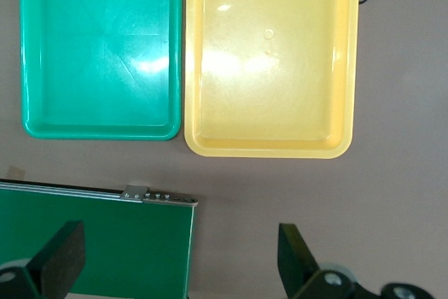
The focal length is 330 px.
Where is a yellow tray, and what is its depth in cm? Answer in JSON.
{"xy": [272, 49], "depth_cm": 53.7}
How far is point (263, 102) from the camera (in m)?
0.542
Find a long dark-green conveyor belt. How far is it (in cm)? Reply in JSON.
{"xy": [25, 225], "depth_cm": 48.7}
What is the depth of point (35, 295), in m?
0.100
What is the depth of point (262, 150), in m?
0.524
